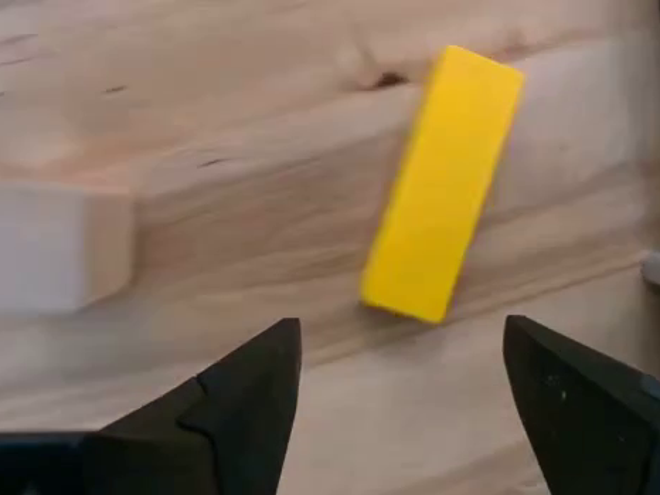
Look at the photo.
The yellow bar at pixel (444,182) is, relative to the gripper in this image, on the right.
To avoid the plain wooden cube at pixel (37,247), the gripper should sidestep right.
